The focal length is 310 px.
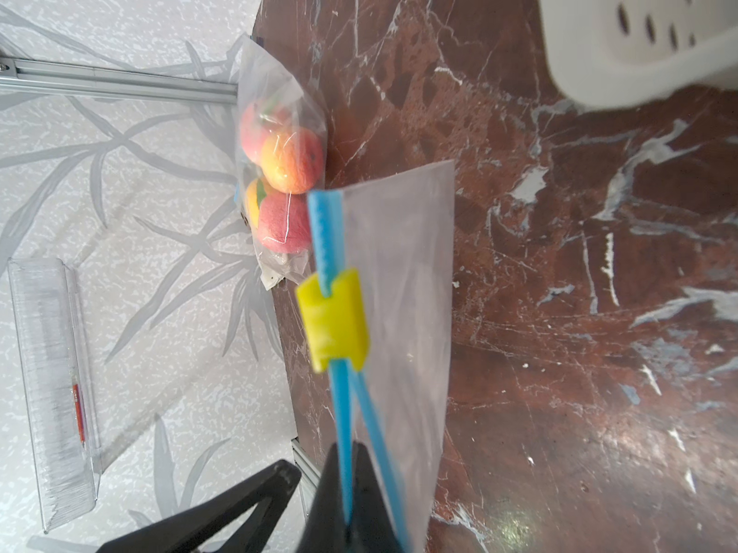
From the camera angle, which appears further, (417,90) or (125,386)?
(125,386)

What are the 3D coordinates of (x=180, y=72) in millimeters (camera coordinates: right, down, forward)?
(-367, -371, 577)

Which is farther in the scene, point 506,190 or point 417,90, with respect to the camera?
point 417,90

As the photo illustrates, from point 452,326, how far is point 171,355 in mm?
569

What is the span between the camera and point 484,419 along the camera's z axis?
23.0 cm

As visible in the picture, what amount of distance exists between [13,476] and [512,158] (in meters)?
0.783

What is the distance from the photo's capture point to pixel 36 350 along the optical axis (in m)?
0.469

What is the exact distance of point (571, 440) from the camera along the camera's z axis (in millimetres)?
182

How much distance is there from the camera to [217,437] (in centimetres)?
60.9

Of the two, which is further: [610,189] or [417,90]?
[417,90]

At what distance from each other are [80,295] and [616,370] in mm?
717

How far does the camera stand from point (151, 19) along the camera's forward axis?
46.4cm

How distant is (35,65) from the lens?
468 millimetres

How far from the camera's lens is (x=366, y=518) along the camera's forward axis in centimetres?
6.5

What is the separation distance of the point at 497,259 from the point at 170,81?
0.694 metres

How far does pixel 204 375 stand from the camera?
603 millimetres

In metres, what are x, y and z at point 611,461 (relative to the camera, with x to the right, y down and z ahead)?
(0.123, 0.088, 0.168)
